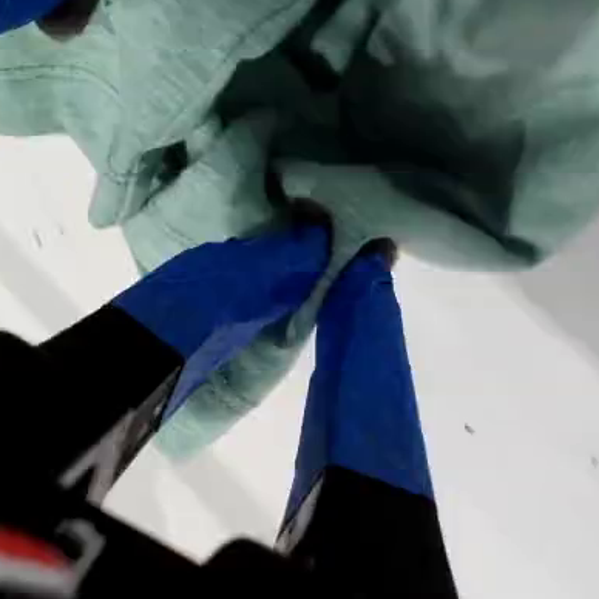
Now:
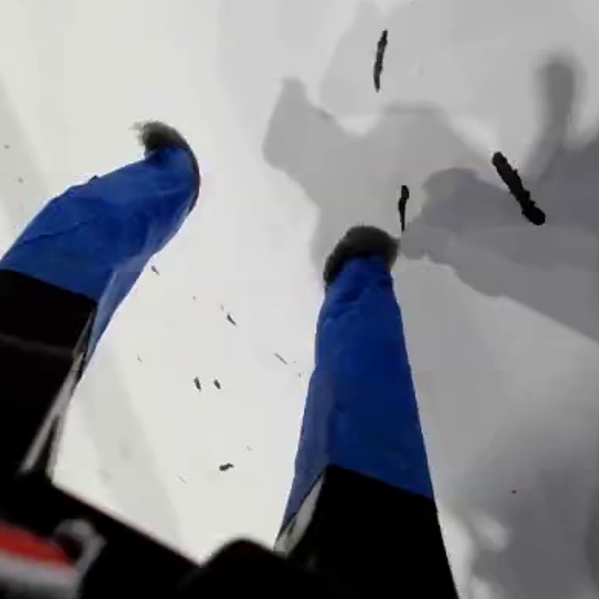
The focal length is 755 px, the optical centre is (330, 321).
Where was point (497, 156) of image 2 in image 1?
out of view
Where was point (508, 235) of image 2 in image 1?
out of view
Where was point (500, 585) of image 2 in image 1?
out of view
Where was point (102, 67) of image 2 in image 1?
[480, 573]
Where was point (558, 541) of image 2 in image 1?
out of view
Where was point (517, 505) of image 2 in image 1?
out of view
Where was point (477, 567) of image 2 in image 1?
out of view
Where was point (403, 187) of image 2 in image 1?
out of view
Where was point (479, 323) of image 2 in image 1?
out of view
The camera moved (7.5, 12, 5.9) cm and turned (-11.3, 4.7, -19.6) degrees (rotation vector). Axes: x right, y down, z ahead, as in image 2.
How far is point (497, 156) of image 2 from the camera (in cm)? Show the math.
Same point in image 1: out of view, so can't triangulate
Depth ~ 15.5 cm
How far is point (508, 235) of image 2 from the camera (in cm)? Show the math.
Same point in image 1: out of view, so can't triangulate
Depth ~ 15.9 cm
